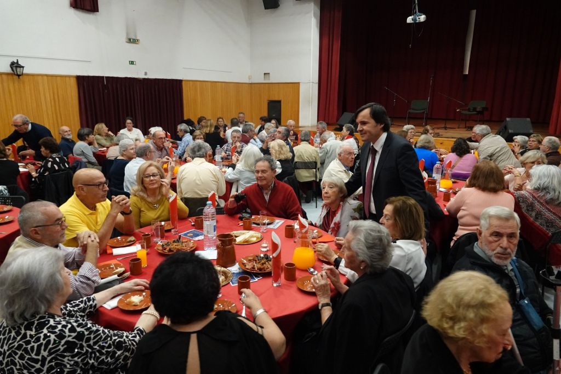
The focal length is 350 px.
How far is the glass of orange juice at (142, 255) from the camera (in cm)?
245.9
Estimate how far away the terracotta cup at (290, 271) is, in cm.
229.7
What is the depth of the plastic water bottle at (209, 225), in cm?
277.5
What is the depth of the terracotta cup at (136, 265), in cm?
232.6
